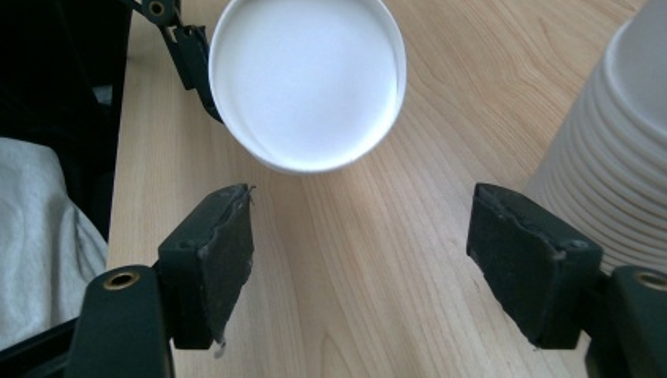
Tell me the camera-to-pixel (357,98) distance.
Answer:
Close to 5.5 inches.
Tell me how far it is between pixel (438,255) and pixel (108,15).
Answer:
The distance is about 17.4 inches.
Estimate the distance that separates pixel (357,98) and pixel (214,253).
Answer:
Roughly 3.6 inches in a straight line.
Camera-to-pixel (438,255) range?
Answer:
About 7.3 inches.
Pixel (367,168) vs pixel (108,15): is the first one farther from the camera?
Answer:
No.
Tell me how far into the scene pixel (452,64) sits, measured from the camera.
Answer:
Around 10.2 inches.
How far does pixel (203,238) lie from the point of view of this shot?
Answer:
The camera is 2.8 inches from pixel (203,238).
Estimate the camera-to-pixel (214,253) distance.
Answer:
2.9 inches or so.
